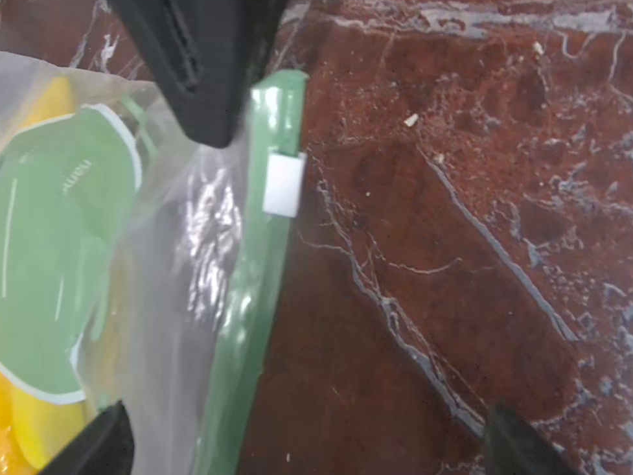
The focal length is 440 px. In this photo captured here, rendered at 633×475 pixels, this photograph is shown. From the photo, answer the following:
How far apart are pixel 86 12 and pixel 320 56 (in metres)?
0.175

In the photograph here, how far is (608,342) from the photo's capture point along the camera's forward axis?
0.127 metres

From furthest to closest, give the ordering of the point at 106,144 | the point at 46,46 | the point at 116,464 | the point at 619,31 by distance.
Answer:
1. the point at 46,46
2. the point at 106,144
3. the point at 619,31
4. the point at 116,464

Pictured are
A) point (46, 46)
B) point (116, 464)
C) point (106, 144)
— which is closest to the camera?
point (116, 464)

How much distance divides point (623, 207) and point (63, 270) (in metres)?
0.188

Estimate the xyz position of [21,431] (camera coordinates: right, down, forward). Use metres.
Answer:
(-0.124, 0.075, 0.190)

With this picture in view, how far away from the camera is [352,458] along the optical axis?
16.1 cm

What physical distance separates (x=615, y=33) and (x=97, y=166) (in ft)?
0.586

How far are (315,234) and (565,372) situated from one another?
0.090m

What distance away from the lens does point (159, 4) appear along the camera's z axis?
0.308 feet

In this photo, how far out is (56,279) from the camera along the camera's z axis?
167 millimetres

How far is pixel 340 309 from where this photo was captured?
0.166 m

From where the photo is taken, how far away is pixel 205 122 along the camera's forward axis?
0.349 feet

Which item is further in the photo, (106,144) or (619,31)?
(106,144)

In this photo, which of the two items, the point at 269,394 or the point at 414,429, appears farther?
the point at 269,394

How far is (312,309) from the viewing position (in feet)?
0.561

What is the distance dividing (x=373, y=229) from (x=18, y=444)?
0.172 metres

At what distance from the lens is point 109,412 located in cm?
9.5

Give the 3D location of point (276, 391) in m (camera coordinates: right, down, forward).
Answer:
(-0.016, 0.054, 0.177)

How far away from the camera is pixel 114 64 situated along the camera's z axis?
0.236 m

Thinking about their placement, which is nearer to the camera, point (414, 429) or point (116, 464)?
point (116, 464)

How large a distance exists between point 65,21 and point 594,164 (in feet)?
0.979

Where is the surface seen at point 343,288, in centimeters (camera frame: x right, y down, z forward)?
(1.0, 1.7, 16.5)
